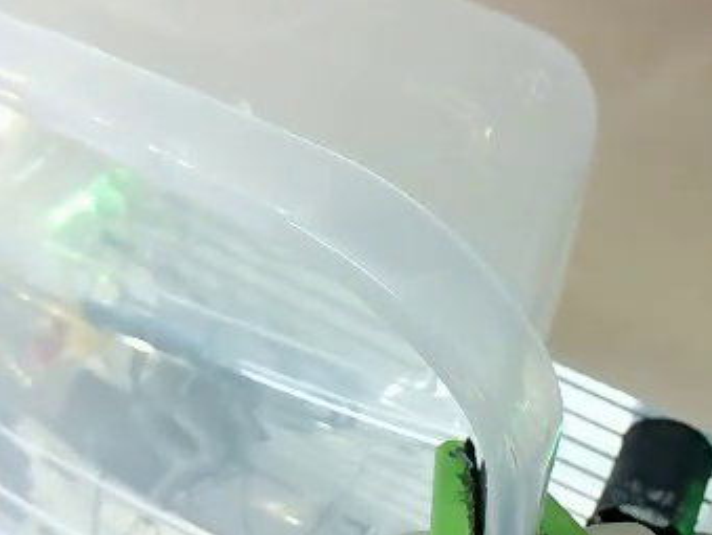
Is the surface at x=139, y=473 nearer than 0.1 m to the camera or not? no
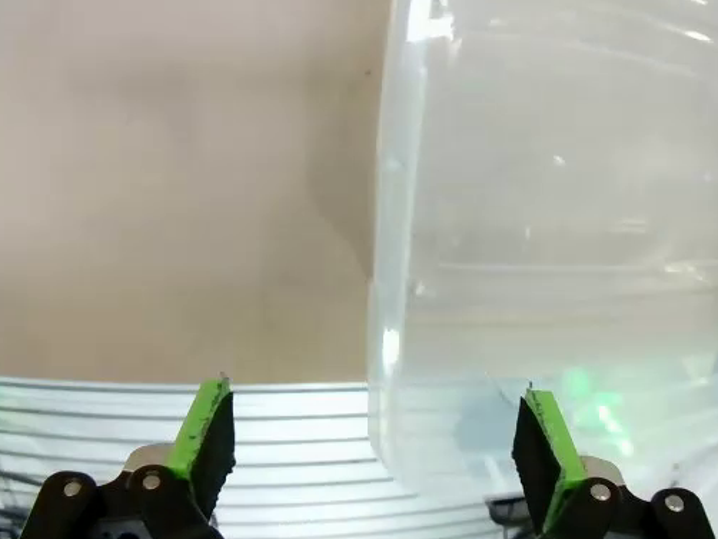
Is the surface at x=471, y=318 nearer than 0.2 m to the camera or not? no
